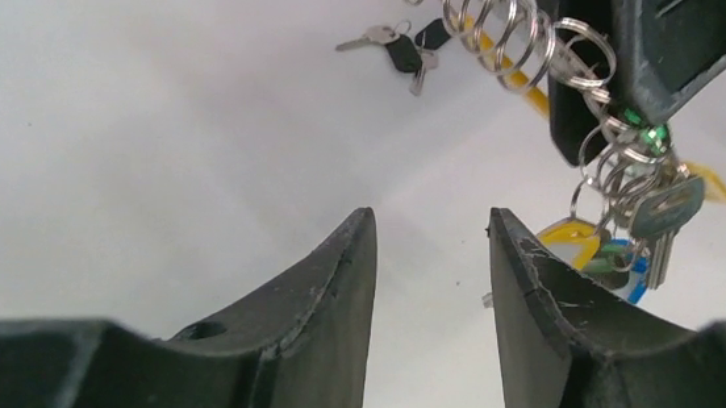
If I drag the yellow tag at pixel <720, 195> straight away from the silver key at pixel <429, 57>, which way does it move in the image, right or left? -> Right
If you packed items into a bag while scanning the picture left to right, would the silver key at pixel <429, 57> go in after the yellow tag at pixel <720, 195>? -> No
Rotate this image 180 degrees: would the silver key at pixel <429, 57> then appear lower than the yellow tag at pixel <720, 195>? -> Yes
